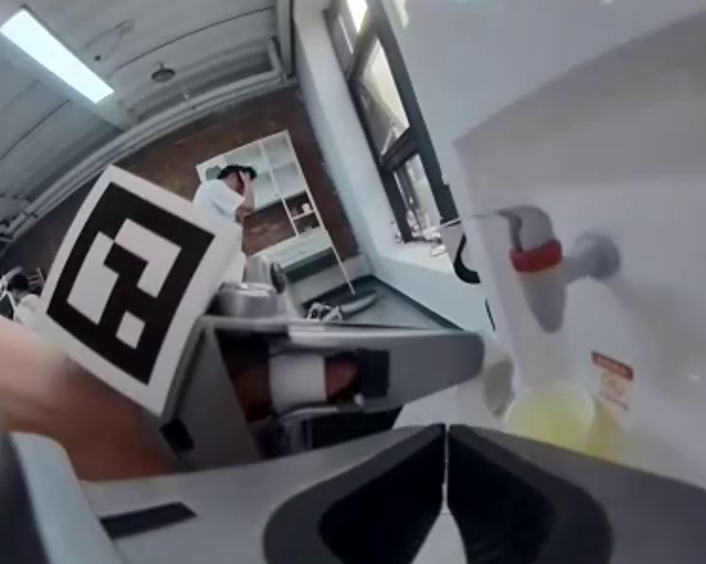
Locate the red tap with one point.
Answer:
[537, 259]

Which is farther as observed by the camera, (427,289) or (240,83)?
(240,83)

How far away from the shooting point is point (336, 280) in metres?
3.412

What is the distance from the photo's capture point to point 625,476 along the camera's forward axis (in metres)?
0.042

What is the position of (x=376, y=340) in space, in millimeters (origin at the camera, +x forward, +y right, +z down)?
(110, 9, 23)

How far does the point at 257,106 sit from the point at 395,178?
1973mm

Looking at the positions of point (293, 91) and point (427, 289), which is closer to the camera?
point (427, 289)

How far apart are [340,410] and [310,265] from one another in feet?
10.730

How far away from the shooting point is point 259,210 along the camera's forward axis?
318.1cm

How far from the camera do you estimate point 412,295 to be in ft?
6.392

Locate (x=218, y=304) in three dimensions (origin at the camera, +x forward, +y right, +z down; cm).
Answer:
(11.2, -5.2, 0.8)

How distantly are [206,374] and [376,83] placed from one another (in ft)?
7.893

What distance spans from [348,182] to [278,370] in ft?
8.216

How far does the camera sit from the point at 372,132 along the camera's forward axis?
2.234 metres

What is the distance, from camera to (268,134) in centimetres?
311.2

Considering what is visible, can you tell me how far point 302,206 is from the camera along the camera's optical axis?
318.5 cm

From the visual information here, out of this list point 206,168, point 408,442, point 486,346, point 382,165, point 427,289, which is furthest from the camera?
point 206,168

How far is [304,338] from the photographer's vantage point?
109mm
